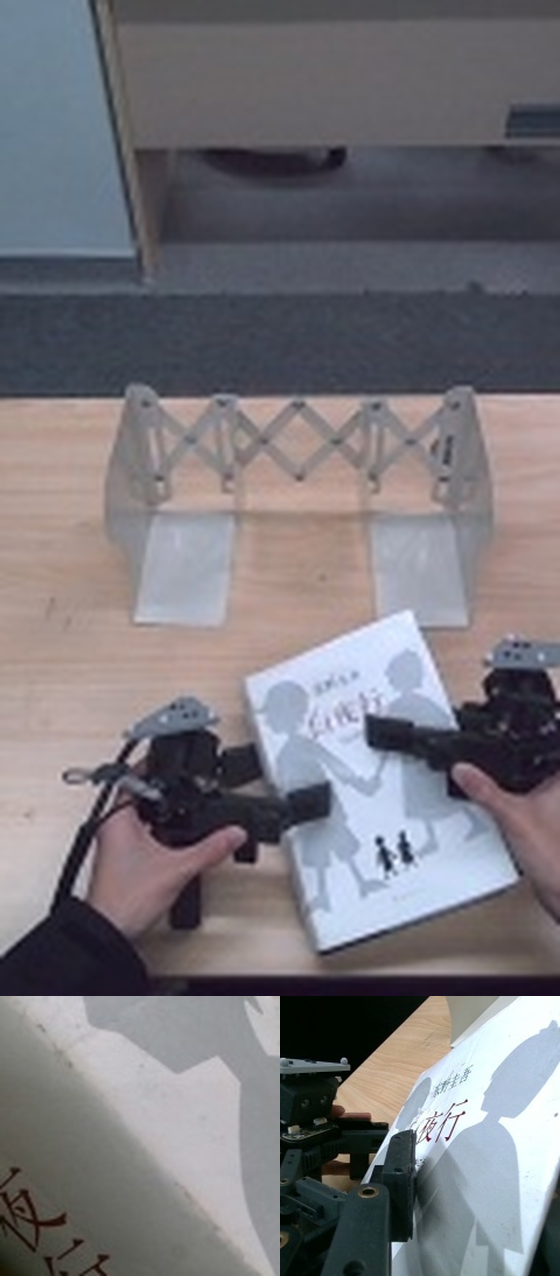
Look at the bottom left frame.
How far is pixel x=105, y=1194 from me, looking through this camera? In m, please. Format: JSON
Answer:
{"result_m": 0.061}
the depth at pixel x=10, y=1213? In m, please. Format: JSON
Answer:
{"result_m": 0.068}
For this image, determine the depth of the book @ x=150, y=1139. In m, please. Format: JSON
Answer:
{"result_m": 0.060}
